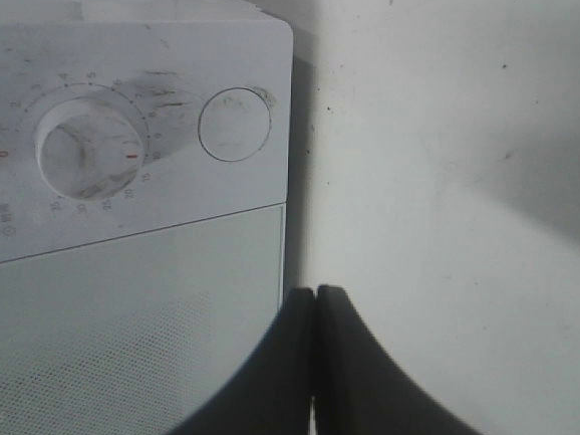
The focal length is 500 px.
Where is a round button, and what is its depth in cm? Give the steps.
Position in the image: (234, 125)
Edges: (234, 87), (234, 161)
Size in pixels = 161 - 87 = 74 px
Physical size: about 3.5 cm
Distance from the camera = focal length * physical size / size in pixels = 500 * 3.5 / 74 = 23.6 cm
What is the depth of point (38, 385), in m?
0.24
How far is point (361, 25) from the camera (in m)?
0.21
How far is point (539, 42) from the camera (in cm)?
14.4
